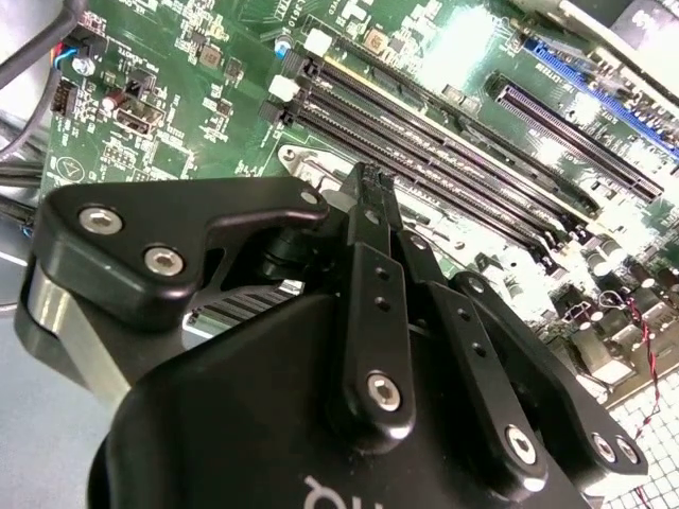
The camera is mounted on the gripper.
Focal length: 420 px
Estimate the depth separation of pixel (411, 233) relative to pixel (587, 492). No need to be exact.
About 5 centimetres.

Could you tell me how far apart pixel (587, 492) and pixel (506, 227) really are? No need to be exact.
Best guess: 13 centimetres.

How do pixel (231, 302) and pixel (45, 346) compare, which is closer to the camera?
Pixel (45, 346).

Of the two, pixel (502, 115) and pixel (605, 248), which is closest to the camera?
Pixel (502, 115) is in front.

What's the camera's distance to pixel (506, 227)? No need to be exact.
It's roughly 20 centimetres from the lens.

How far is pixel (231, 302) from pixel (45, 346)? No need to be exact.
About 15 centimetres.

